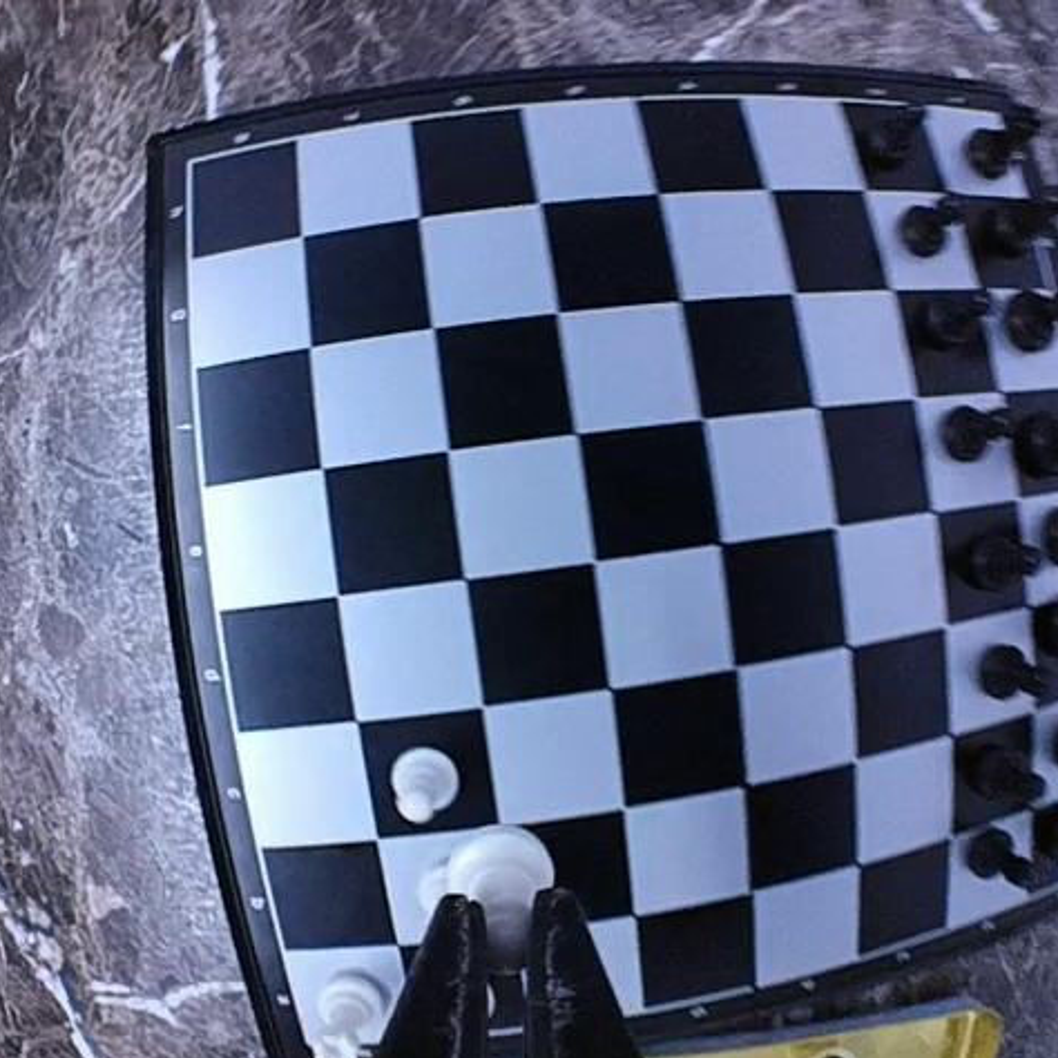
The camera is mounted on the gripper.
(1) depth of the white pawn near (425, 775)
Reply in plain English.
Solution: Close to 0.178 m.
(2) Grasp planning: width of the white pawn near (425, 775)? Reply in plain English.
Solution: roughly 0.016 m
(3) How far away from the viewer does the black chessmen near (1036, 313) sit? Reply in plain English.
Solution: 0.182 m.
